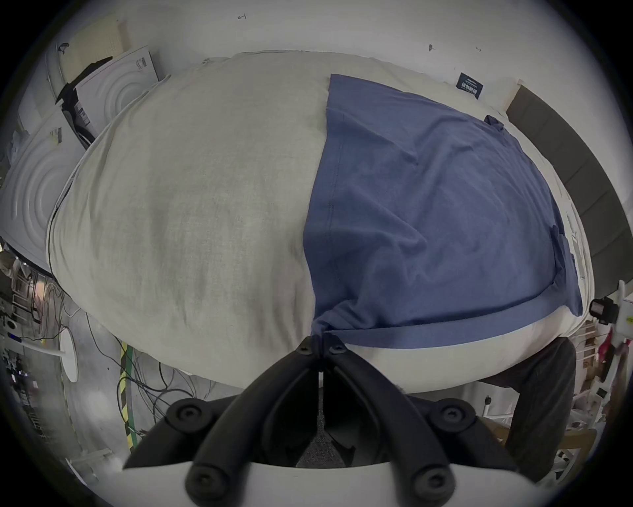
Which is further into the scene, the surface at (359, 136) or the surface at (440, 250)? The surface at (359, 136).
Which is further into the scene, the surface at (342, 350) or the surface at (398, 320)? The surface at (398, 320).
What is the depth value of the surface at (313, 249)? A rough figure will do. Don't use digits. Fifteen centimetres.
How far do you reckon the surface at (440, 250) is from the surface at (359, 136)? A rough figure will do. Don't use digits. Sixteen centimetres.
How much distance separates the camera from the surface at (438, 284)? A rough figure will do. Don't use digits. Fifteen centimetres.
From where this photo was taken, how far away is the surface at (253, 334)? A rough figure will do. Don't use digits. Thirteen centimetres.
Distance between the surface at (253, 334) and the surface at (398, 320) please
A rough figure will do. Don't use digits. Twelve centimetres.
